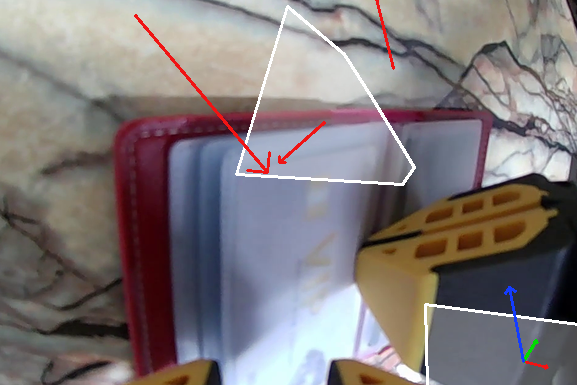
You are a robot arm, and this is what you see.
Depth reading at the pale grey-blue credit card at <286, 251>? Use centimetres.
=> 10.4cm
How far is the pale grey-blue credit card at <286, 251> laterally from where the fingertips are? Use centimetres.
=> right 0.9cm
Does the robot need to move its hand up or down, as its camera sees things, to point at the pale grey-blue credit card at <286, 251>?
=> up
